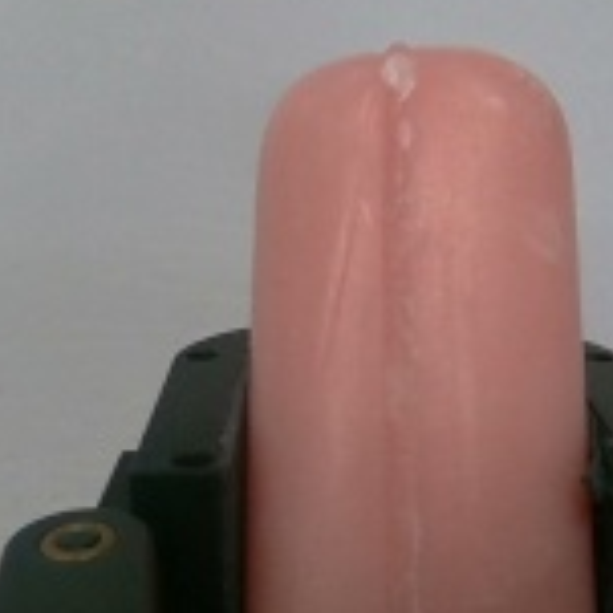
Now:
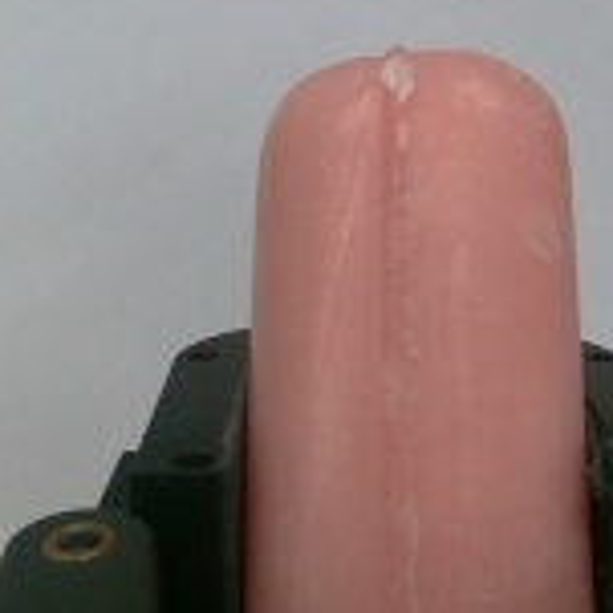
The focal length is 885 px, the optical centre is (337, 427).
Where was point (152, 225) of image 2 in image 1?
out of view
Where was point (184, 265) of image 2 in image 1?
out of view
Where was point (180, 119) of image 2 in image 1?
out of view
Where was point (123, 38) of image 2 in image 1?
out of view
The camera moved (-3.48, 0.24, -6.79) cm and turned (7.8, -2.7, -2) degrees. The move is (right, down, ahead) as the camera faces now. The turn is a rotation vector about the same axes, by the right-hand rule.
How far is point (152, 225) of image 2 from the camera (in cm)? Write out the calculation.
In image 1: out of view, so can't triangulate
Depth by eye ~ 23.3 cm
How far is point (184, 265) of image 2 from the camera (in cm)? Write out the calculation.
In image 1: out of view, so can't triangulate
Depth by eye ~ 22.9 cm
